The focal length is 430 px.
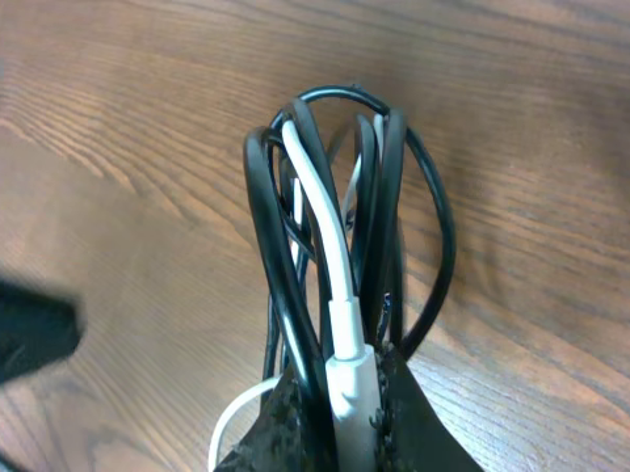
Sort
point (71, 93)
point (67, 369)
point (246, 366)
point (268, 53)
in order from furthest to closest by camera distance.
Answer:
point (71, 93) > point (67, 369) > point (268, 53) > point (246, 366)

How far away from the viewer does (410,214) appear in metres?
0.281

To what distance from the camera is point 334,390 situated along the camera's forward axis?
8.1 cm

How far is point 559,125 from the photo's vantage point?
9.66 inches

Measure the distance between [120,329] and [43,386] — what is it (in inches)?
4.65

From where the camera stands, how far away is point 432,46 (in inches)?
11.71

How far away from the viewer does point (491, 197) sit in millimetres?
257

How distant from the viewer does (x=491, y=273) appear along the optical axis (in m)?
0.248

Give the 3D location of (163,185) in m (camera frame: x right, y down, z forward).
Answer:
(-0.141, -0.047, 0.406)

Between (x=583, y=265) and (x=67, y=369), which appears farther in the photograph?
(x=67, y=369)

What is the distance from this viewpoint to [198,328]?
35.1 cm

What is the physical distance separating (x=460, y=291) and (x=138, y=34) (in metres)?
0.444

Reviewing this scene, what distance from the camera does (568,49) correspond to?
251mm

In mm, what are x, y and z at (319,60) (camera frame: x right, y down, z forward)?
(4, -142, 345)

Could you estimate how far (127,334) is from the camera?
0.390 meters

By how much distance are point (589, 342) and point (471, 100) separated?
6.41 inches

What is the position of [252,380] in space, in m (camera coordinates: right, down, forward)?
(-0.045, 0.106, 0.315)

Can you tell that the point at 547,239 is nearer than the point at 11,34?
Yes

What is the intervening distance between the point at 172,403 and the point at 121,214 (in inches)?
7.53

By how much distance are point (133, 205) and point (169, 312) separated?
12.1 cm

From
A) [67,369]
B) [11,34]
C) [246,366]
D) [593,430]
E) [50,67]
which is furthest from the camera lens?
[11,34]

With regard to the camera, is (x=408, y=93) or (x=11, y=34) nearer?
(x=408, y=93)

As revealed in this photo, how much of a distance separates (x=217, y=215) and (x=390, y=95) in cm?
17.2
